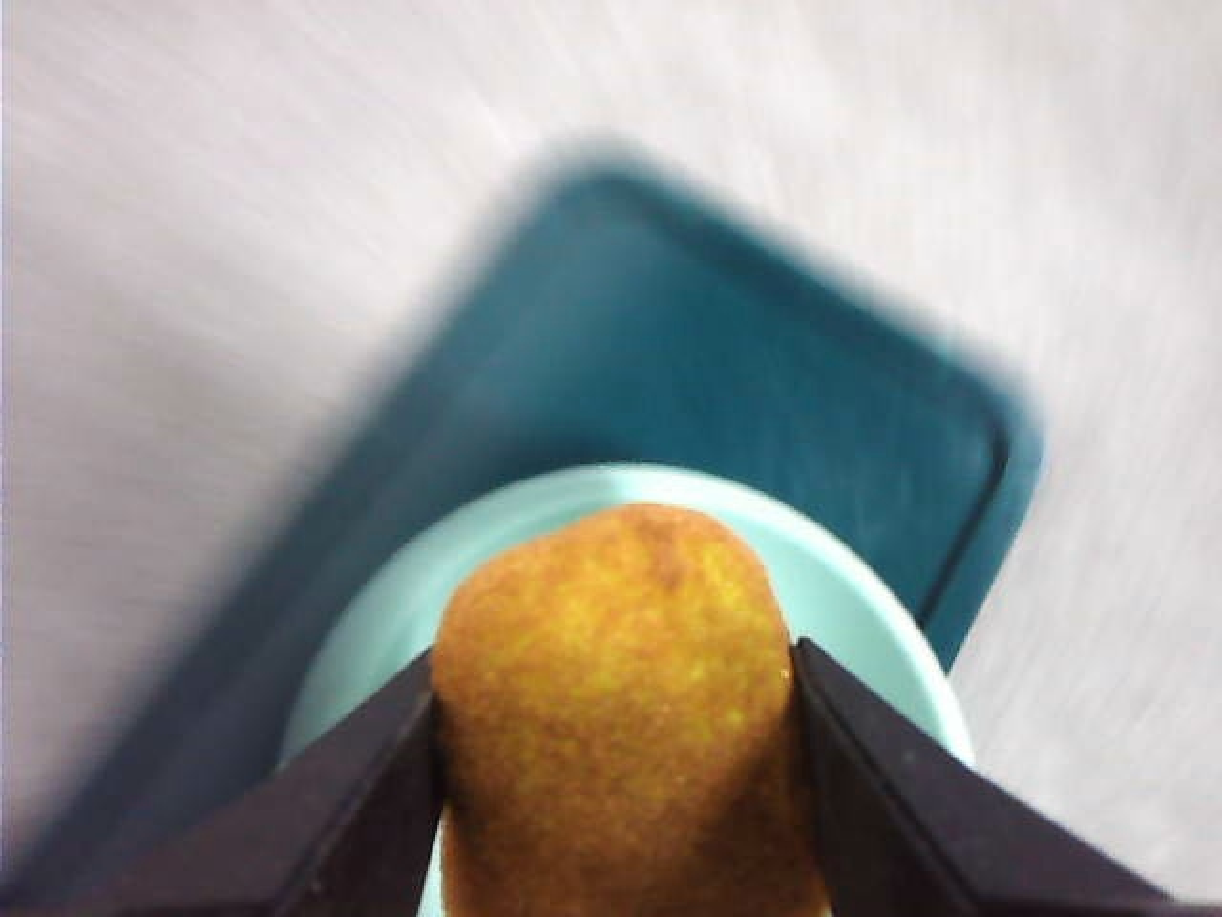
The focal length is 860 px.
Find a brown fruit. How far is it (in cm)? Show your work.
Location: (613, 669)
Opposite edges: (441, 724), (794, 706)
Span in pixels = √((794 - 441)² + (724 - 706)²) = 353 px
True span ≈ 4.2 cm
Distance from the camera = focal length · true span / span in pixels = 860 · 4.2 / 353 = 10.2 cm
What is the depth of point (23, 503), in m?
0.217
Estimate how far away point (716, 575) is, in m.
0.103
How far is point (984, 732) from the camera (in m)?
0.216
